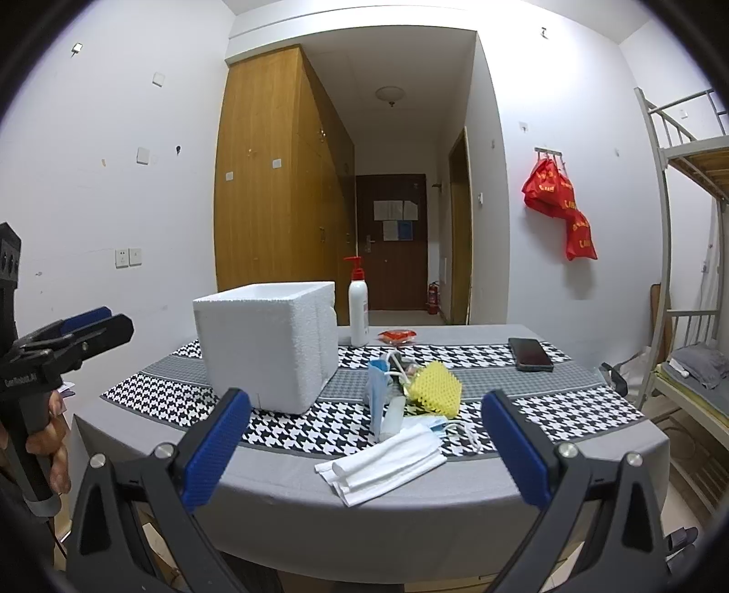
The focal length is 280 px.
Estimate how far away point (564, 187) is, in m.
1.147
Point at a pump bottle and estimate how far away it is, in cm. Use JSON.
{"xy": [359, 310], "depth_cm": 61.3}
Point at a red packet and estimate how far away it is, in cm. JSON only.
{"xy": [397, 336], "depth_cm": 63.1}
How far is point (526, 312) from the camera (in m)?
1.443
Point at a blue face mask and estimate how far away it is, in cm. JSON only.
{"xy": [377, 388], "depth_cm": 31.3}
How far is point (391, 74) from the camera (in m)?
1.839
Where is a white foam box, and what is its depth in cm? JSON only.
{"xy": [269, 345], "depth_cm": 34.2}
